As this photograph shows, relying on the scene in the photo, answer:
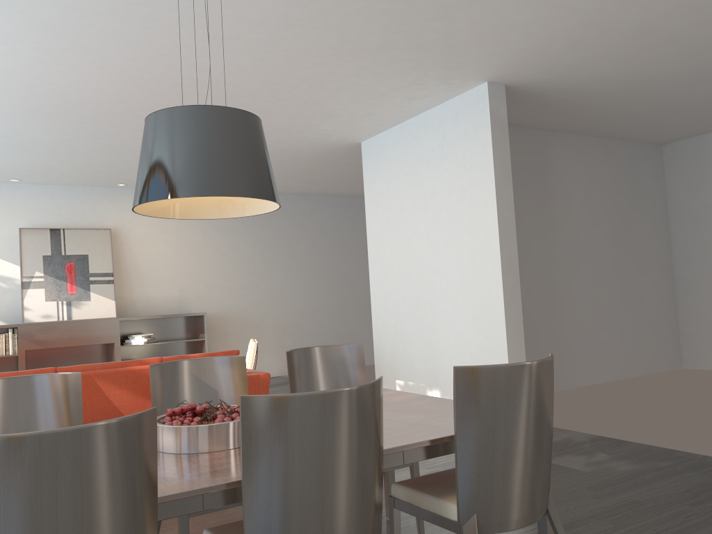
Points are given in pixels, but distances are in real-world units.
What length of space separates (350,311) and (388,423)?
8.88 meters

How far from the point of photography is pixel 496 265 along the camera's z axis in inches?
222

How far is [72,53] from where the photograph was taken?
14.9 ft

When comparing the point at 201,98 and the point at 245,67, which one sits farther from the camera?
the point at 201,98

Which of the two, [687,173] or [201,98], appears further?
[687,173]

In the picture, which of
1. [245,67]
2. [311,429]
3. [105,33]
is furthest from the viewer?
[245,67]

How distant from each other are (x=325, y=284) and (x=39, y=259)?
4629 millimetres

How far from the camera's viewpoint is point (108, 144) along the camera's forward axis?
7039 mm

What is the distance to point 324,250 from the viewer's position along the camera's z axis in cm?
1117

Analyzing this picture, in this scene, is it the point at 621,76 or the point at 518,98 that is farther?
the point at 518,98

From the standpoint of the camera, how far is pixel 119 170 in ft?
27.3

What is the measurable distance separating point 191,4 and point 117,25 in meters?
0.60

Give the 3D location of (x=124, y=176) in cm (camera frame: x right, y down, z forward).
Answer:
(-327, -120, 873)

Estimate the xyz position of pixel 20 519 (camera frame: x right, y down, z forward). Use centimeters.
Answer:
(-73, 56, 134)

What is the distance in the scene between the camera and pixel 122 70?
4.91 meters

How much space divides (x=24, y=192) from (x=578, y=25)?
767cm

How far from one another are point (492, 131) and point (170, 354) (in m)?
6.19

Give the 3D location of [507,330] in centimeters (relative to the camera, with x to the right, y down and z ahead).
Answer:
(137, 62, 555)

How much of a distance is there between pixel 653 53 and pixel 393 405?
13.5ft

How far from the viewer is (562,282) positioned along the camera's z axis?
24.5 feet

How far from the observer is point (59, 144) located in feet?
22.7

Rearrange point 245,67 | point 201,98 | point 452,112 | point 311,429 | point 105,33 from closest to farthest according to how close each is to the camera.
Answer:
point 311,429 → point 105,33 → point 245,67 → point 201,98 → point 452,112

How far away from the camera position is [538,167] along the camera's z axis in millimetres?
7434
